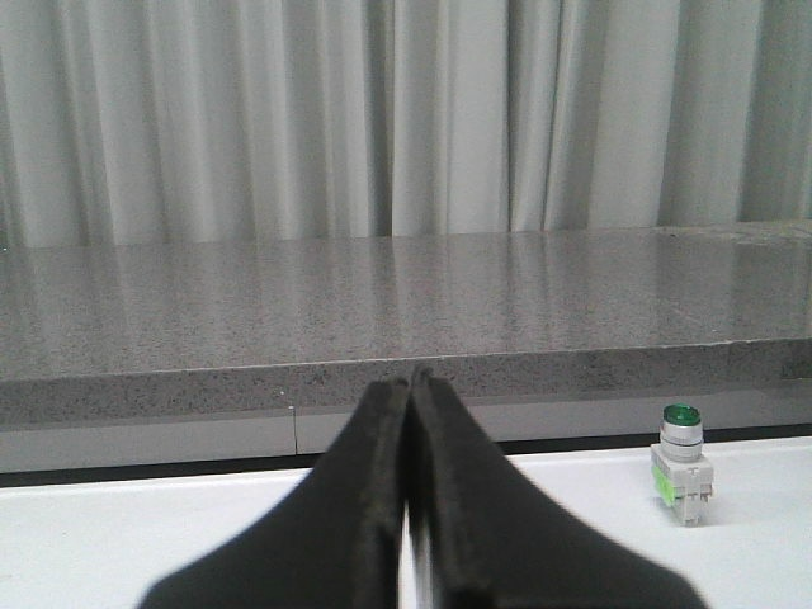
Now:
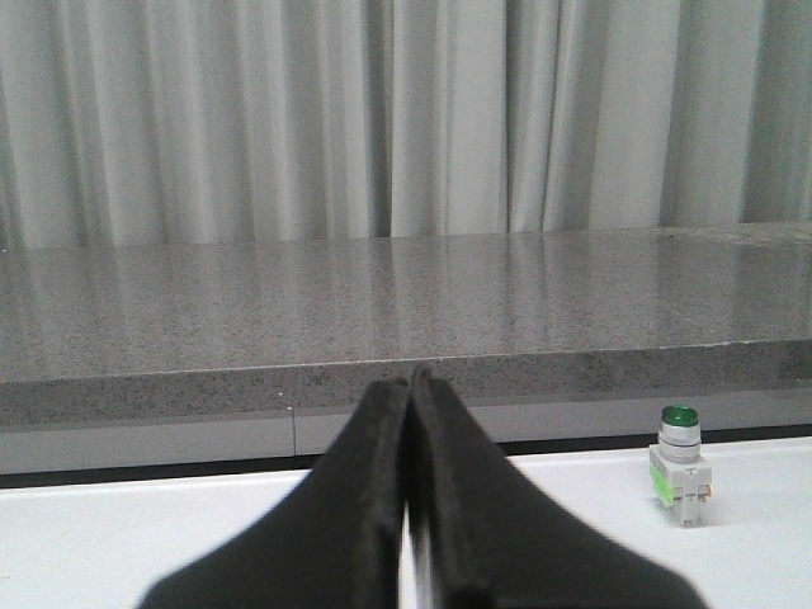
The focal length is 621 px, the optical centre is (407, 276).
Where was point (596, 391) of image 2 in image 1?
[598, 390]
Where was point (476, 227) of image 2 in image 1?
[477, 226]
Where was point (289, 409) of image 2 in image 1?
[291, 408]
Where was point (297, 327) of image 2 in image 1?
[298, 326]
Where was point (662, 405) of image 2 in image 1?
[664, 404]
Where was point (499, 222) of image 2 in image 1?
[500, 221]
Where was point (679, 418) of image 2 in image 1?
[681, 417]
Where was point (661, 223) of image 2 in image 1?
[662, 222]
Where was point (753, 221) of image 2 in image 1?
[753, 220]
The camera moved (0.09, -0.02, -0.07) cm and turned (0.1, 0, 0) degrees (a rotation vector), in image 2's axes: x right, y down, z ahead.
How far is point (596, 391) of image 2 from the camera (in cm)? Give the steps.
Same point in image 1: (598, 390)
Lens distortion: small
Corrected for the turn = (598, 390) rotated by (-0.1, 0, 0) degrees = (598, 391)
Parallax in x = 598 - 596 = 2 px, too small to triangulate
Estimated depth ≈ 53.6 cm
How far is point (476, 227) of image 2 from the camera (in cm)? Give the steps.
Same point in image 1: (477, 226)
Lens distortion: small
Corrected for the turn = (477, 226) rotated by (-0.1, 0, 0) degrees = (477, 227)
Parallax in x = 477 - 476 = 1 px, too small to triangulate
Estimated depth ≈ 115.6 cm
